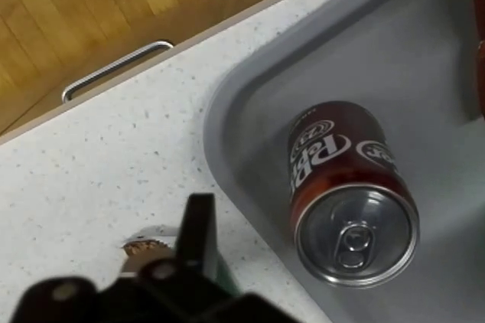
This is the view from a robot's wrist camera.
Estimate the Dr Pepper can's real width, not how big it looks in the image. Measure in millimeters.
About 51 millimeters
